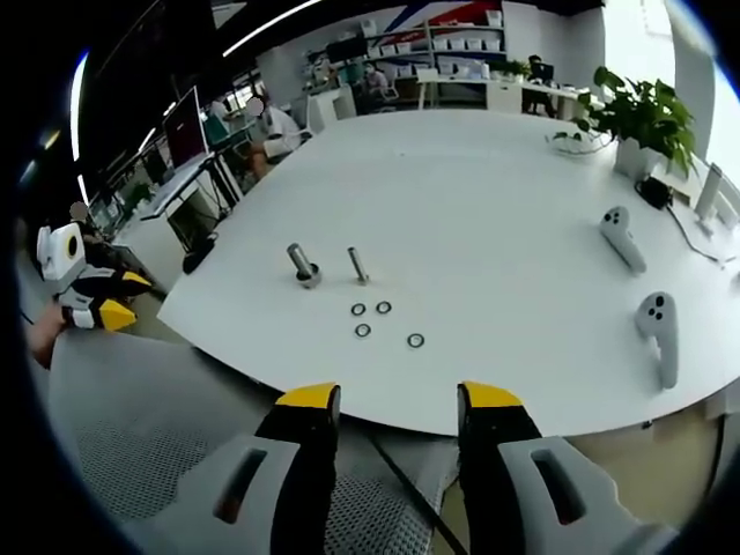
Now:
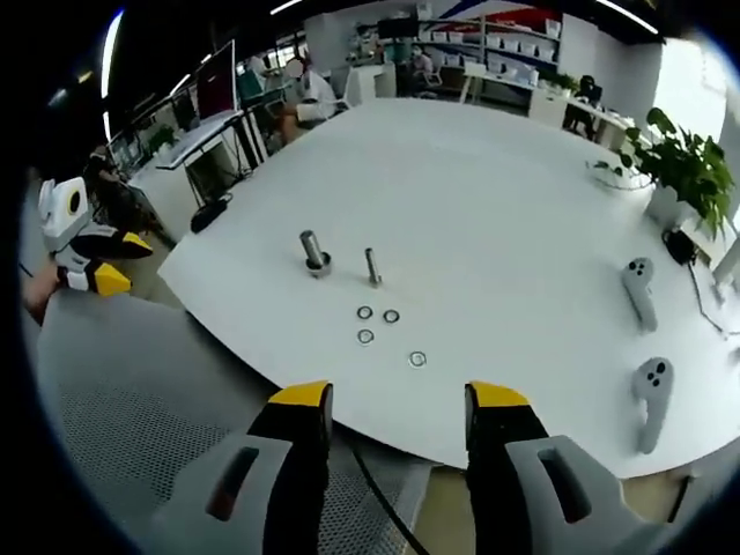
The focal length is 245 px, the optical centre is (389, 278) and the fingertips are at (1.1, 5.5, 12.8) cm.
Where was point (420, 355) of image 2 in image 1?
[417, 337]
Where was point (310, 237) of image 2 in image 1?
[296, 250]
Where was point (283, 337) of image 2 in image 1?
[285, 347]
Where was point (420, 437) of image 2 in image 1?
[429, 416]
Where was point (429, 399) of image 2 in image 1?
[433, 376]
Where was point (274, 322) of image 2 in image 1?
[275, 335]
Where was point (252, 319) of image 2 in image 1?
[254, 338]
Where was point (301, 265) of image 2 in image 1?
[291, 279]
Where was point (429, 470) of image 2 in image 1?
[449, 445]
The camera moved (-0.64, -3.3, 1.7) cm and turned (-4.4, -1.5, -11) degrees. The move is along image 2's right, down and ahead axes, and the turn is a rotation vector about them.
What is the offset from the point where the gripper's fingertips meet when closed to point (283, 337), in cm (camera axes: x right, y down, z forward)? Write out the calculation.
Match in image 1: (285, 347)
Lens distortion: small
With the camera's turn undone = (285, 347) rotated by (4.4, 1.5, 11) degrees = (285, 307)
Disparity in y = 307 - 337 = -30 px
Pixels from centre = 307 - 278 = 29 px
Depth = (focal length * move down - pixels from centre * move ahead) / disparity = (245 * (-3.3) - 29 * 1.7) / (-30) = (-808.5 - 49.3) / (-30) = -857.8 / (-30) = 28.6 cm
Right of the camera ~ -13.5 cm
Down from the camera ~ 7.4 cm
From the fingertips = (right, down, depth) - fingertips = (-13.5, 7.4, 28.6) - (1.1, 5.5, 12.8) = (-14.6, 1.9, 15.8) cm
Between the fingers? no
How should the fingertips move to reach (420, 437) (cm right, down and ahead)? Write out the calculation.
Match in image 1: (429, 416)
Lens distortion: too large to triangulate
Depth ~ 20.0 cm
Right of the camera ~ 3.0 cm
Down from the camera ~ 15.4 cm
From the fingertips = (right, down, depth) - fingertips = (3.0, 15.4, 20.0) - (1.1, 5.5, 12.8) = (1.9, 9.9, 7.2) cm
Between the fingers? no
